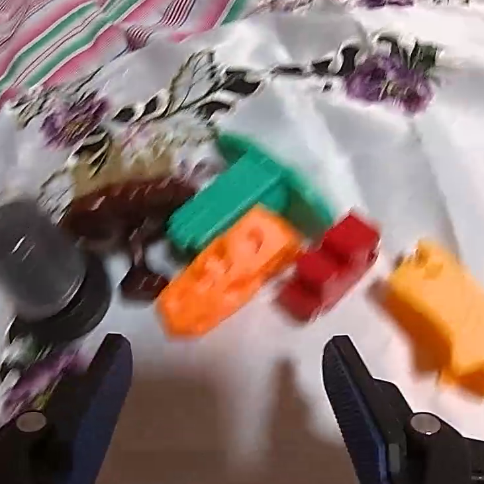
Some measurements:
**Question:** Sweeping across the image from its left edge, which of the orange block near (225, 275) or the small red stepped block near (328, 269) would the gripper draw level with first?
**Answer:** the orange block

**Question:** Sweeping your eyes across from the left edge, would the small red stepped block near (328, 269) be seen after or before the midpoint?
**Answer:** after

